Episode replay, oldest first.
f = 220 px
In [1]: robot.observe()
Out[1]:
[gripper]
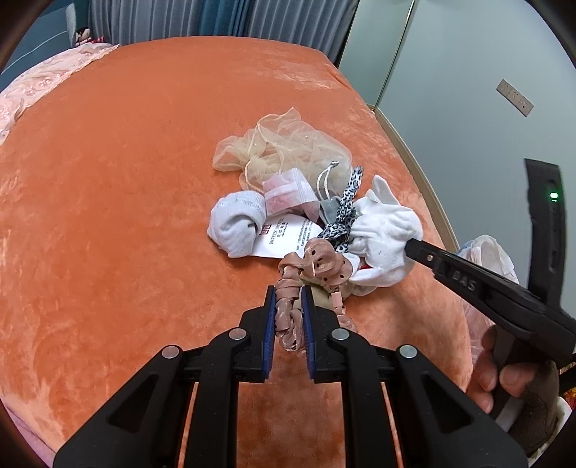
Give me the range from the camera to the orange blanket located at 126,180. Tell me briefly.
I'd estimate 9.5 inches.
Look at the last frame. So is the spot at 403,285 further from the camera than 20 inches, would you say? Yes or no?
No.
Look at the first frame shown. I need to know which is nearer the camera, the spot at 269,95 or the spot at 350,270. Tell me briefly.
The spot at 350,270 is closest.
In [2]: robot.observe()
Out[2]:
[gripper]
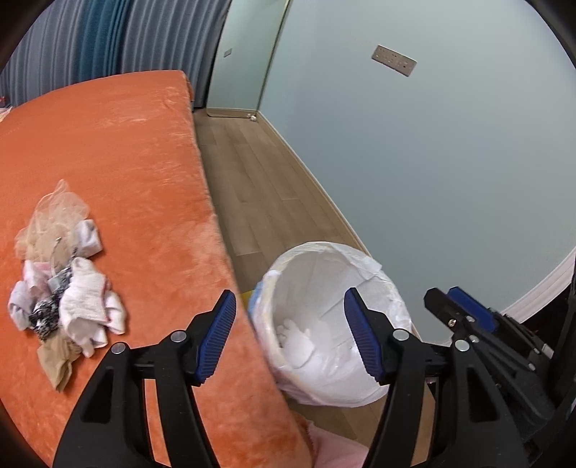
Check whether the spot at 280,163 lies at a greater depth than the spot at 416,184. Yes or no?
Yes.
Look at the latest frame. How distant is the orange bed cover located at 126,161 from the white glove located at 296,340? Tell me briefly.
They're about 21.7 inches apart.
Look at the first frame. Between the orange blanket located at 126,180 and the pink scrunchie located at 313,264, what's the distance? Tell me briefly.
Somewhere around 11.1 inches.
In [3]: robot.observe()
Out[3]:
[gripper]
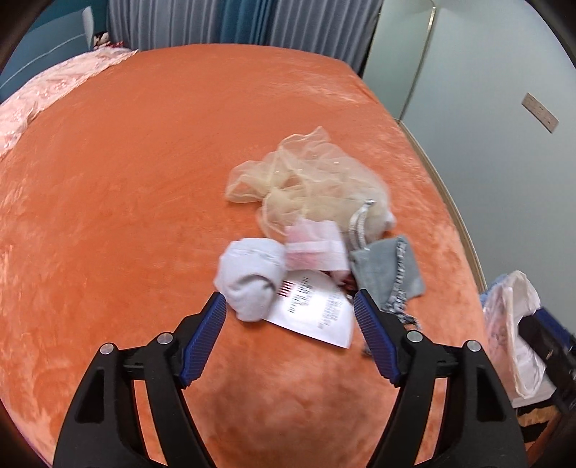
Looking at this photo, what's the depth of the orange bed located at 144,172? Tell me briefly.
Roughly 10.1 inches.
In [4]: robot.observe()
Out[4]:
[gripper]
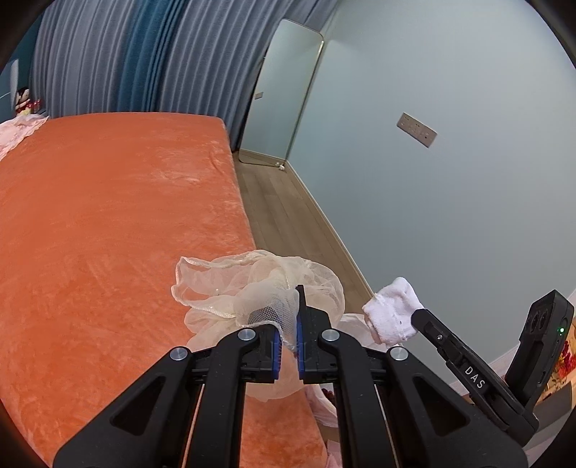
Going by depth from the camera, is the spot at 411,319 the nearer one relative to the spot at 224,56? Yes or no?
Yes.
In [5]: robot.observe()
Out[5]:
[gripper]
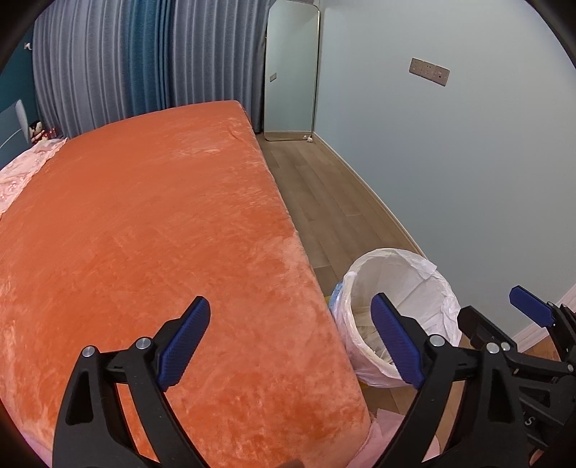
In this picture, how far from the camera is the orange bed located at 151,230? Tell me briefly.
That's 16.7 inches.
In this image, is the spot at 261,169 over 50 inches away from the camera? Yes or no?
No.
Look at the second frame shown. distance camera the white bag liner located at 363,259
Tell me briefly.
The depth is 14.7 inches.
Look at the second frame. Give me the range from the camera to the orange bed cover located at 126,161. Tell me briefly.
Its depth is about 14.5 inches.
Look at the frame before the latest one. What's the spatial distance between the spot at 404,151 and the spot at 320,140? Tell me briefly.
32.1 inches or so.
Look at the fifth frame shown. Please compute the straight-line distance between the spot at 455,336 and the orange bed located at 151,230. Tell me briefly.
That's roughly 25.3 inches.
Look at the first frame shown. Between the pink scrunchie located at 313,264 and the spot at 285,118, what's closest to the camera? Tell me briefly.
It's the pink scrunchie located at 313,264.
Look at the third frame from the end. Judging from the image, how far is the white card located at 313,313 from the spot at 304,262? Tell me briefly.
Straight line: 1.8 inches.
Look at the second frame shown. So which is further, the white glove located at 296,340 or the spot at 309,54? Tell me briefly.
That would be the spot at 309,54.
